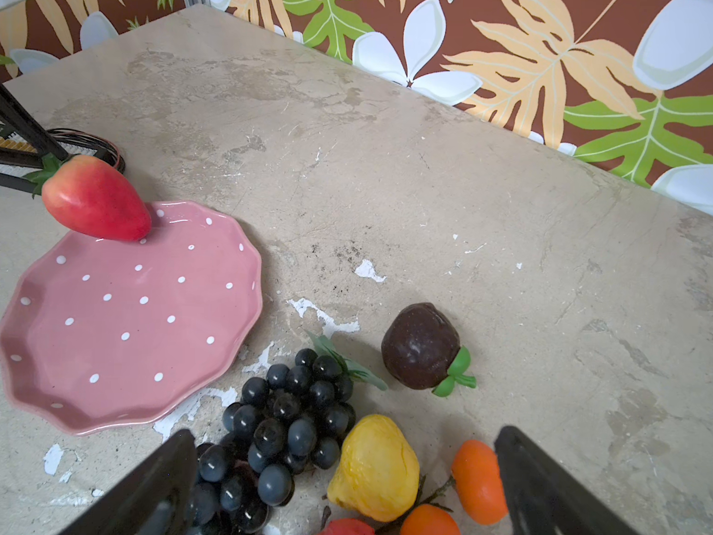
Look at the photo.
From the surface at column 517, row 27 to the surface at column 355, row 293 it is 40.6 centimetres.
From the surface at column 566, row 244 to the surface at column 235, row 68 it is 52.2 centimetres.
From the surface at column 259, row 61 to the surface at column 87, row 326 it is 44.9 centimetres.
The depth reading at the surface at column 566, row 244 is 36.5 centimetres.
